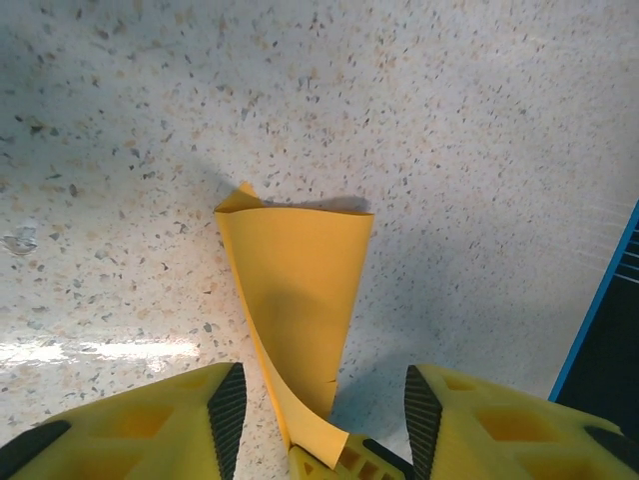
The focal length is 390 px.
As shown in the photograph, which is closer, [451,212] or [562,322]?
[451,212]

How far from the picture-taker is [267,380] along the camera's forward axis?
0.624ft

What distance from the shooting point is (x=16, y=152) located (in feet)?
0.343

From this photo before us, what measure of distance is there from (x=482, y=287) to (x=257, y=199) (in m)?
0.226

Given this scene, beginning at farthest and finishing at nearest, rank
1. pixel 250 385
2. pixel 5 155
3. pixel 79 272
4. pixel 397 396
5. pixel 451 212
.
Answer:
pixel 397 396
pixel 451 212
pixel 250 385
pixel 79 272
pixel 5 155

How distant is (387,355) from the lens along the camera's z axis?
25.4 centimetres

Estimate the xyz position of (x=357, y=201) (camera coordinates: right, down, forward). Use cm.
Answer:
(1.9, -1.9, 19.2)

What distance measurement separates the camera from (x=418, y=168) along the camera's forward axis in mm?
213

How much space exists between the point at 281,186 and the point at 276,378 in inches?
3.57

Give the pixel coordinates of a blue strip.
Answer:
[595, 300]

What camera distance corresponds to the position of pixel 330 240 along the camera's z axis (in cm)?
18.4

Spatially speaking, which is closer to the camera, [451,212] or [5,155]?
[5,155]

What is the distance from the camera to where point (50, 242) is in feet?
0.381

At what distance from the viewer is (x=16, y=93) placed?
101 mm

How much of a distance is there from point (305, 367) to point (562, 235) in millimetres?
319

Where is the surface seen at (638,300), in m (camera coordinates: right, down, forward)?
(0.487, 0.093, 0.587)

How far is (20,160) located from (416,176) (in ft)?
0.572

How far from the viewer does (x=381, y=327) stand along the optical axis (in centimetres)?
24.0
